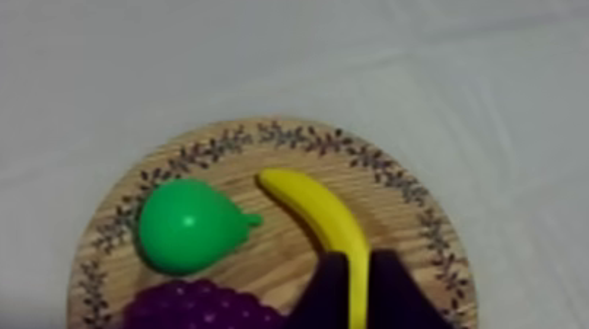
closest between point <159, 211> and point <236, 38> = point <159, 211>
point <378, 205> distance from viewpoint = 47.2 centimeters
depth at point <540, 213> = 50.8 centimeters
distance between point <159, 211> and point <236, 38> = 20.1 centimeters
